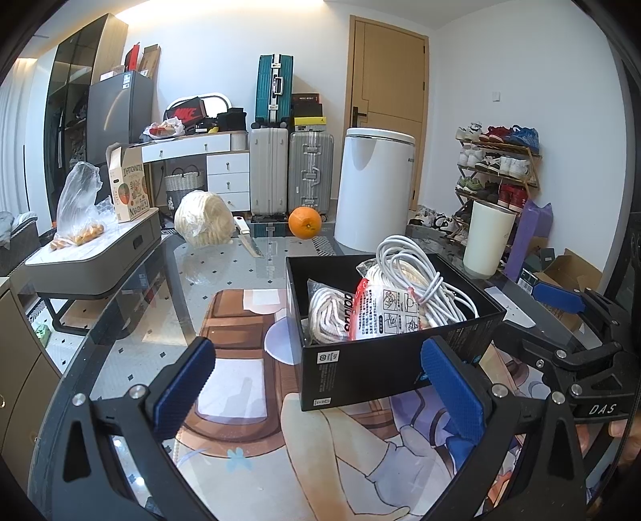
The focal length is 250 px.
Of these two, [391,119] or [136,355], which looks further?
[391,119]

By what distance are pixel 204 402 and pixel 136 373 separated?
0.278ft

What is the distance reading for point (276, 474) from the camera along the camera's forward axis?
0.116 metres

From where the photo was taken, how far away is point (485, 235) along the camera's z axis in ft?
1.141

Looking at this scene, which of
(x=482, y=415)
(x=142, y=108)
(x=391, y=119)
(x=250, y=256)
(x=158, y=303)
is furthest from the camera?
(x=391, y=119)

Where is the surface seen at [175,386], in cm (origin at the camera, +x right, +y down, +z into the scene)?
(-4.7, 3.9, 6.3)

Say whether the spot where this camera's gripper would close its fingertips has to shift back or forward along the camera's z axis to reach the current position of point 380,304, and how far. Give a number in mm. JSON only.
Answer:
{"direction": "forward", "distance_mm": 34}

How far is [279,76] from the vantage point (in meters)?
1.455

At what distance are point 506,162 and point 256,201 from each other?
6.114ft

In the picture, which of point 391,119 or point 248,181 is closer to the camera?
point 248,181

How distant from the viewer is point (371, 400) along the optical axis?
17.6cm

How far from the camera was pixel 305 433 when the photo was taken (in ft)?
0.486

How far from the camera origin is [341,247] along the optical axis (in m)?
0.468

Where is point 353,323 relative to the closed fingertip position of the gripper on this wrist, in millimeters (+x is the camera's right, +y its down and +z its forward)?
(23, 4, 35)

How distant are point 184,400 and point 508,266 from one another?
1708 millimetres

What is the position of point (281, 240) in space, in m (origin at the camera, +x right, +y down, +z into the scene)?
(-0.075, -0.050, 0.474)

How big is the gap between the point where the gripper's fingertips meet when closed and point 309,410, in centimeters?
8.4

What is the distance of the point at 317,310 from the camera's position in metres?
0.185

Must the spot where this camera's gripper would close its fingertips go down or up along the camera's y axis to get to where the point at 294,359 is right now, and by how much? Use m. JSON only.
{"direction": "down", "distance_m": 0.046}

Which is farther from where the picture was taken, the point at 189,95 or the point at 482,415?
the point at 189,95

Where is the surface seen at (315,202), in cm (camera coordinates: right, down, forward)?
(-3.2, -52.1, 194.9)

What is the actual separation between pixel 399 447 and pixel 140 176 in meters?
1.299

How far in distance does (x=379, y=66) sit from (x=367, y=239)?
247.5 cm

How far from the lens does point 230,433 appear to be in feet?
0.460

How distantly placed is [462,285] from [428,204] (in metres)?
2.535

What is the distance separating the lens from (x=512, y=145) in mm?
1044

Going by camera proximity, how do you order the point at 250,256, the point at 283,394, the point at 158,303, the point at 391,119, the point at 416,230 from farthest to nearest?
the point at 391,119
the point at 416,230
the point at 250,256
the point at 158,303
the point at 283,394
